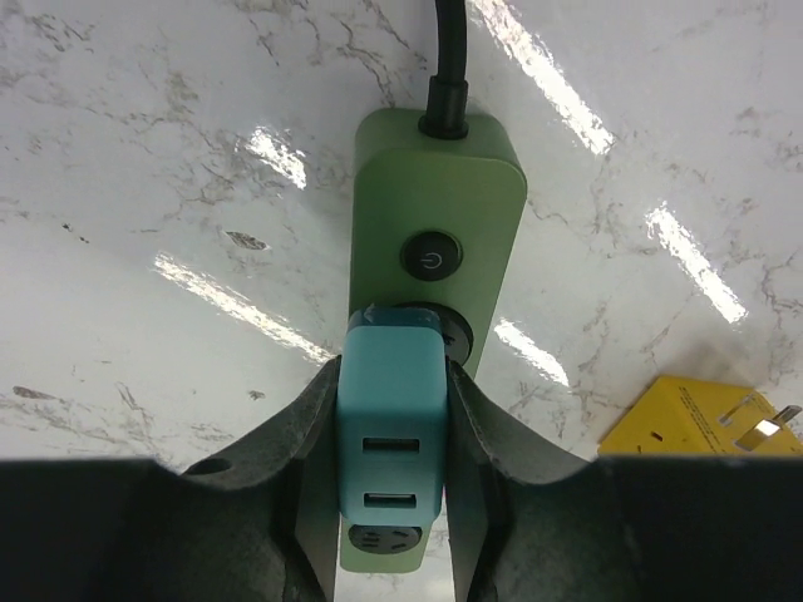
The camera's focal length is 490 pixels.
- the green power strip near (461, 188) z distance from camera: 12.6 centimetres
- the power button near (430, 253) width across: 1.6 centimetres
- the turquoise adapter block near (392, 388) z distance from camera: 11.9 centimetres
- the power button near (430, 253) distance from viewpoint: 13.6 centimetres
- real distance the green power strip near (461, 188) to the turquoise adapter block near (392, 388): 5.3 centimetres
